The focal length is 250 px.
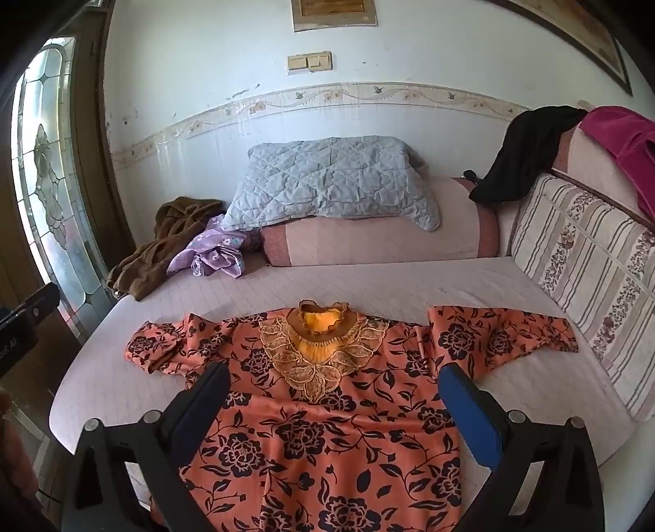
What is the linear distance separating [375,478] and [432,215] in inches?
26.53

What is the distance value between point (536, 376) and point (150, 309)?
98.7 centimetres

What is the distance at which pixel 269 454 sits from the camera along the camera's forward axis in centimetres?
28.8

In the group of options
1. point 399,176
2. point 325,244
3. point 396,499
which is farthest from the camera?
point 325,244

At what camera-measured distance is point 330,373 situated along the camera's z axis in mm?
422

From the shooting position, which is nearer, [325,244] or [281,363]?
[281,363]

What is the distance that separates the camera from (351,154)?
71.4 cm

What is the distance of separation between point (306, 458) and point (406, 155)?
79.5cm

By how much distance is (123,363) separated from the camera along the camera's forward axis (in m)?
0.44

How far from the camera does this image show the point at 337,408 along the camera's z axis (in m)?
0.36

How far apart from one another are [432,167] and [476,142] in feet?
0.79

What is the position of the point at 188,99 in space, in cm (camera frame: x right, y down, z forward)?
(-62.8, -82.0, 72.9)

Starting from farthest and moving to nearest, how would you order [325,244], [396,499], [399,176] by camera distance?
[325,244], [399,176], [396,499]

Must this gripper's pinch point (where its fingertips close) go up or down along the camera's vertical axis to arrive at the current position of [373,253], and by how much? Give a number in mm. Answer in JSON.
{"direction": "up", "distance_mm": 141}

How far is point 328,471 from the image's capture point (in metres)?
0.27

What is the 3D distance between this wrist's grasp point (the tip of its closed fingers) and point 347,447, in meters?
0.25

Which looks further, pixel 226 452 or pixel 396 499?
pixel 226 452

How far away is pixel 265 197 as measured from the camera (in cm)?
67.5

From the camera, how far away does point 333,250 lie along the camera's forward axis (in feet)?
2.50

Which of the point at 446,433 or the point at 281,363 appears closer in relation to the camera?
the point at 446,433

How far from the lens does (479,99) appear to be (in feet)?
2.21

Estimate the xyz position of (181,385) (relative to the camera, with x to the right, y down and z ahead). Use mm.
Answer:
(-297, 190, 403)

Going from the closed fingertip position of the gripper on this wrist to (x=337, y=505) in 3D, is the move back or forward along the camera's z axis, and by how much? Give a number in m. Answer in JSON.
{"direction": "forward", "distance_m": 0.098}

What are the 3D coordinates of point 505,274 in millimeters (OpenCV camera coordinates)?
(531, -42, 644)

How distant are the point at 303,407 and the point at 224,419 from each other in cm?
13.4

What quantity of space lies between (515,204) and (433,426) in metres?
0.74

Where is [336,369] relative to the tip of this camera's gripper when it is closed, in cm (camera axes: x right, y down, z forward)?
(0.6, 10.5, 29.3)
